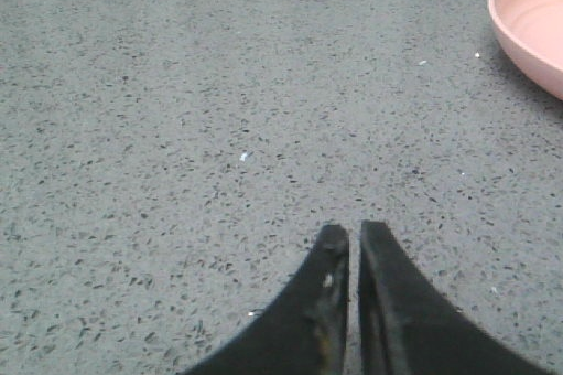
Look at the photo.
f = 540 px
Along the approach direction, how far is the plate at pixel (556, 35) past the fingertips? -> It's 0.223 m.
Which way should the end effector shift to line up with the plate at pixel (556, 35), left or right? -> Right!
